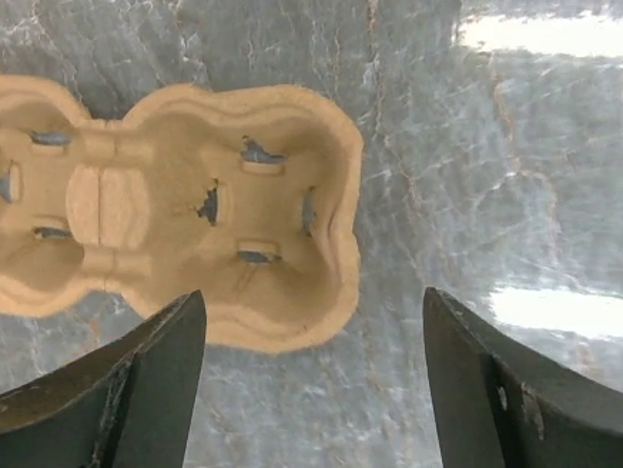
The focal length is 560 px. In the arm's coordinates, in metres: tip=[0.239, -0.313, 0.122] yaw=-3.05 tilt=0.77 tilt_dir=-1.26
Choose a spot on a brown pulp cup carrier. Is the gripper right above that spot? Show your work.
Brown pulp cup carrier: at (27, 204)
Going straight down, the gripper lands at: (349, 263)
Gap right in the picture ≈ -0.170 m
Gap up in the picture ≈ 0.018 m
Picture right, in the arm's axes = (cos(yaw), sin(yaw)) = (cos(-3.05), sin(-3.05)) = (-0.996, -0.091)
Picture up, in the arm's axes = (-sin(yaw), cos(yaw)) = (0.091, -0.996)
Move = gap right × picture right + gap up × picture up = -0.170 × (-0.996, -0.091) + 0.018 × (0.091, -0.996) = (0.171, -0.002) m
Target = tip + move = (0.239, -0.313) + (0.171, -0.002) = (0.410, -0.315) m
Length of the move = √(0.171² + (-0.002)²) = 0.171 m
Lined up (within 0.02 m)? 0.171 ≥ 0.02, so no
